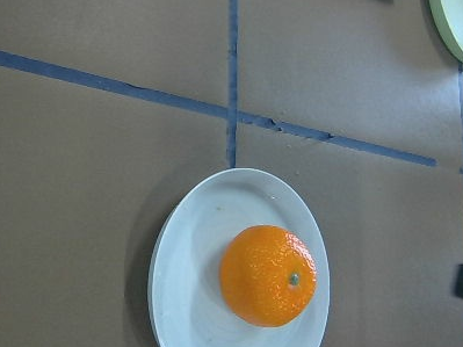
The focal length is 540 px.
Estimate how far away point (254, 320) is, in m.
0.41
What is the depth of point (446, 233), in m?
0.65
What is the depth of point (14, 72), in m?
0.36
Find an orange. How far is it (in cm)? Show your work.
Pixel: (266, 270)
Edges: (232, 241), (302, 310)
Apparent size = sqrt((302 - 232)^2 + (310 - 241)^2) = 98 px
Physical size ≈ 7.3 cm
Distance from the camera = focal length * physical size / apparent size = 540 * 7.3 / 98 = 40.2 cm
